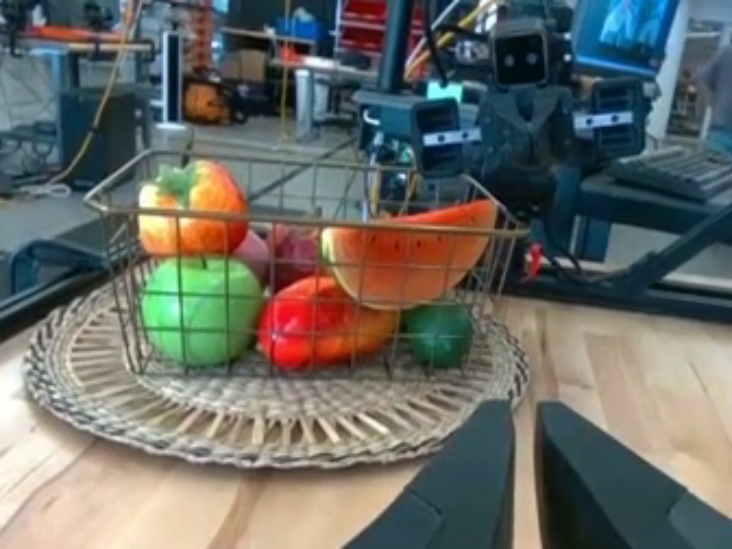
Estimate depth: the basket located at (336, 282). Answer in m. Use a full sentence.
The distance from the camera to the basket located at (336, 282) comes out to 0.411 m.
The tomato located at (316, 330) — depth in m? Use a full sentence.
The estimated depth of the tomato located at (316, 330) from the camera is 0.398 m.
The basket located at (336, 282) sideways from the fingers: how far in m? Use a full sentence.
The lateral move that lines the hand up with the basket located at (336, 282) is 0.084 m to the left.
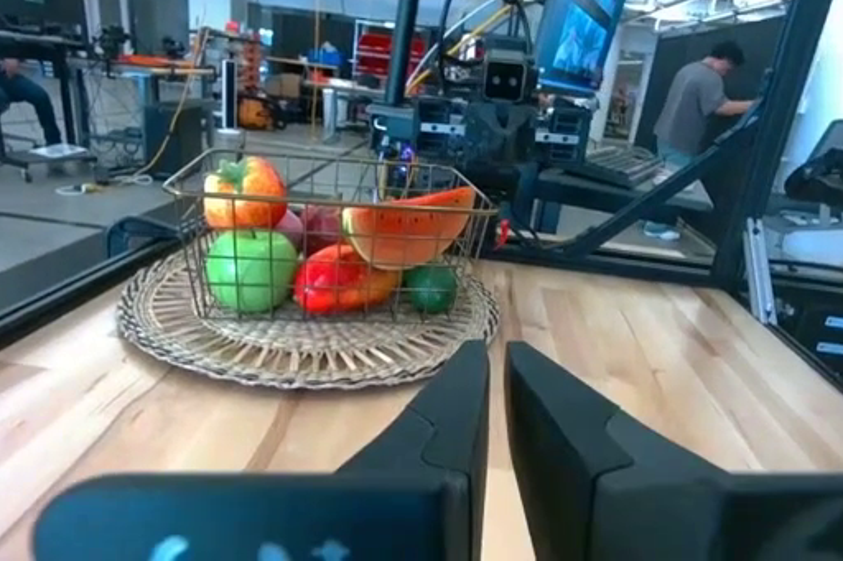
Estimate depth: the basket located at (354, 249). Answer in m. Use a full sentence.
The distance from the camera to the basket located at (354, 249) comes out to 0.409 m.
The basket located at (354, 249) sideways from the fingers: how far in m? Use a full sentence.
The lateral move that lines the hand up with the basket located at (354, 249) is 0.083 m to the left.
